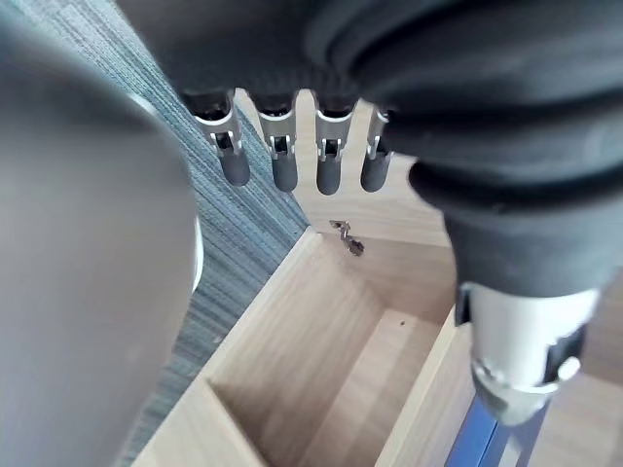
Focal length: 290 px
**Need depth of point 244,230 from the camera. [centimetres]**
67.5

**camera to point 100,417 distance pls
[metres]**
0.086

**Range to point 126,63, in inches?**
20.2

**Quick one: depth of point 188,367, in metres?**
0.632

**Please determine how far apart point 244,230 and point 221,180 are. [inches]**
4.7

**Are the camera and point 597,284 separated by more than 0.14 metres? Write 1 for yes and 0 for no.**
0

